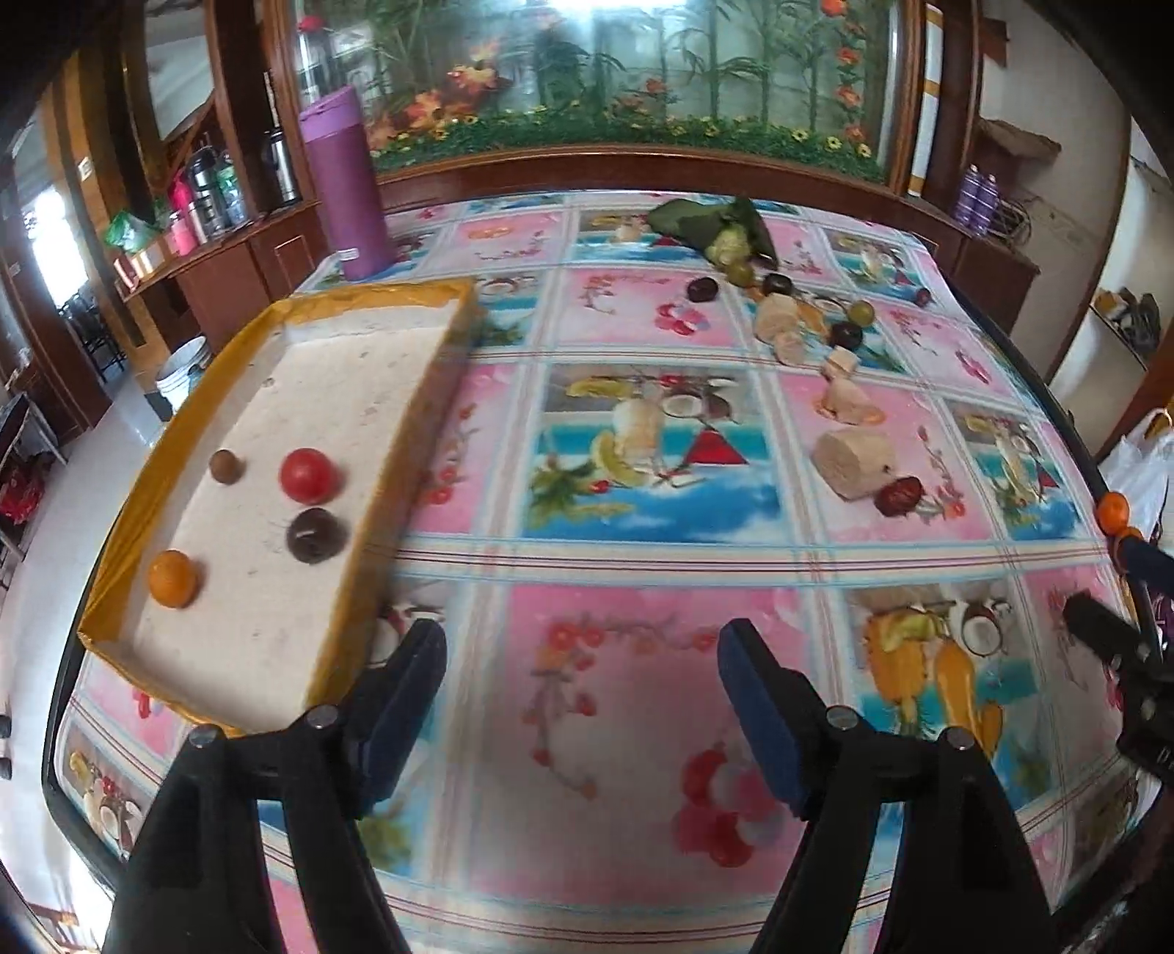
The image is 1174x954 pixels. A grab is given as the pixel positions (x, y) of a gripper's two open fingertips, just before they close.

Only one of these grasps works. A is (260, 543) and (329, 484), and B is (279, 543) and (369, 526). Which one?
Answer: B

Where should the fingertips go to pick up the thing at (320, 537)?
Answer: [[285, 579], [355, 509]]

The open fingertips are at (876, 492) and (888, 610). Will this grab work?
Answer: No

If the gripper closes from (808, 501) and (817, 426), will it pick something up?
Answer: No

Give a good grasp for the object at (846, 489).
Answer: [[799, 433], [920, 534]]

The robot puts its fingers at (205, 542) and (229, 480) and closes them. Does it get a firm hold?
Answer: No

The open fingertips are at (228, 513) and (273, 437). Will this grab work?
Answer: No

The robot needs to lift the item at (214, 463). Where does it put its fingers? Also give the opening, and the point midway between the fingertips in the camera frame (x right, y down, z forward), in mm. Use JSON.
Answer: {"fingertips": [[208, 497], [252, 452]], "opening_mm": 42, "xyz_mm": [-224, -20, 225]}

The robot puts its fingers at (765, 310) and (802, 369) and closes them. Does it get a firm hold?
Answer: Yes

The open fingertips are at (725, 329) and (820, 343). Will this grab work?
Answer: Yes

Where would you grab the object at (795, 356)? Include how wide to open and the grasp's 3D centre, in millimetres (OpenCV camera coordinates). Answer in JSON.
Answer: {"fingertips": [[727, 327], [817, 339]], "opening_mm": 69, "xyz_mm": [136, -121, 278]}

